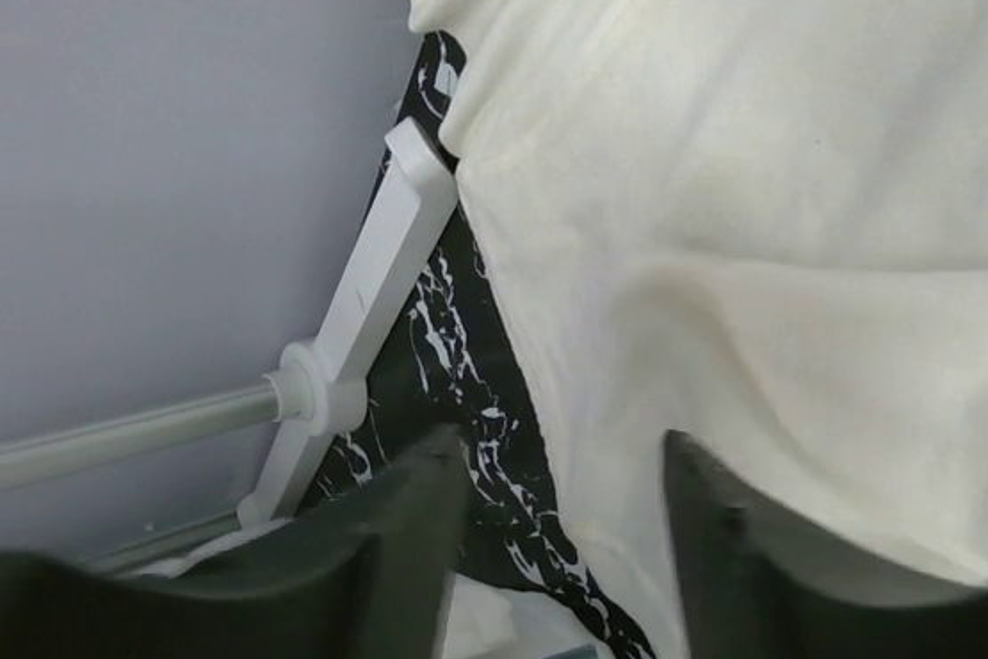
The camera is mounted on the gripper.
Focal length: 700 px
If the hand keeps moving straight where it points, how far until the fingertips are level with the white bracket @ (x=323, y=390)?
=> 14.9 cm
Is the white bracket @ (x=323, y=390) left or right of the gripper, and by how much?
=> 13.5 cm left
